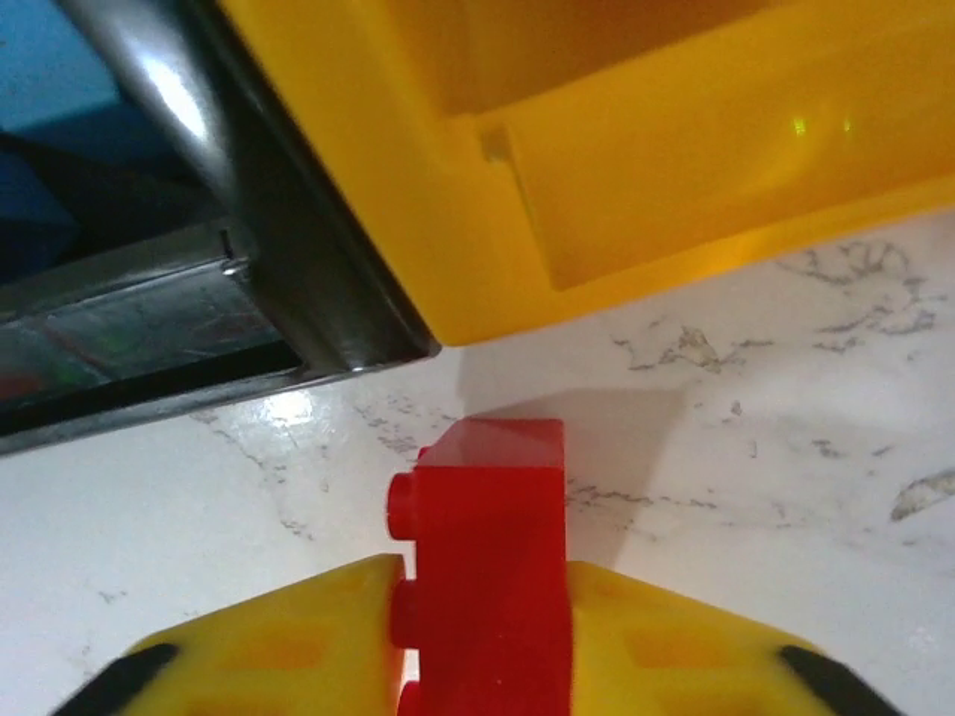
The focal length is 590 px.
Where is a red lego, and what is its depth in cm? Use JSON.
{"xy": [482, 615], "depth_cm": 7.8}
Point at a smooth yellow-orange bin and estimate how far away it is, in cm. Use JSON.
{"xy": [545, 160], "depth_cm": 5.4}
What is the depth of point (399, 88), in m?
0.045
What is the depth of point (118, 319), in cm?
7.0
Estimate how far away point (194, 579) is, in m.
0.120
